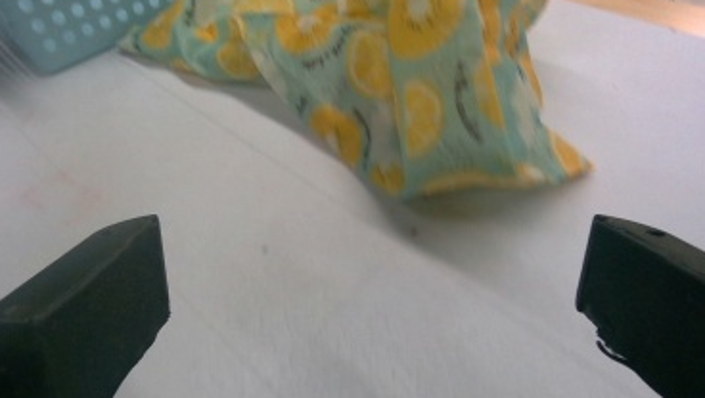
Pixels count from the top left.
between the spot at (x=386, y=88) and the spot at (x=384, y=358) which is further from camera
A) the spot at (x=384, y=358)
B) the spot at (x=386, y=88)

B)

between the spot at (x=163, y=385) and the spot at (x=202, y=278) which is further from camera
A) the spot at (x=202, y=278)
B) the spot at (x=163, y=385)

A)

Please give distance of the cloth @ (x=407, y=81) from the spot at (x=163, y=385).
A) 8 centimeters
B) 17 centimeters

B)

Work out how far the cloth @ (x=407, y=81) is from the camera's viewpoint.
A) 10 centimeters
B) 39 centimeters
C) 5 centimeters
D) 19 centimeters

D)

Depth of the spot at (x=257, y=291) from the viewer?
A) 93 centimeters
B) 20 centimeters
C) 202 centimeters
D) 43 centimeters

B)

Would the spot at (x=451, y=31) be more than 30 centimeters from the camera in this shot?
A) Yes
B) No

B)

